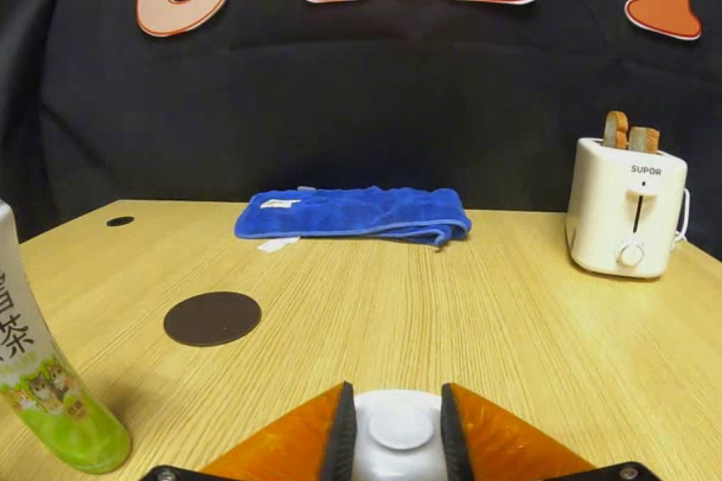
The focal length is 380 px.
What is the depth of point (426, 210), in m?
0.55
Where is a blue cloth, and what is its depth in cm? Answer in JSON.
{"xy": [387, 213], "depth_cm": 55.5}
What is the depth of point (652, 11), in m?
0.45
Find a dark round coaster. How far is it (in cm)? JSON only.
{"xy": [213, 318], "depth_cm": 31.0}
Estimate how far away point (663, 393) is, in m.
0.20
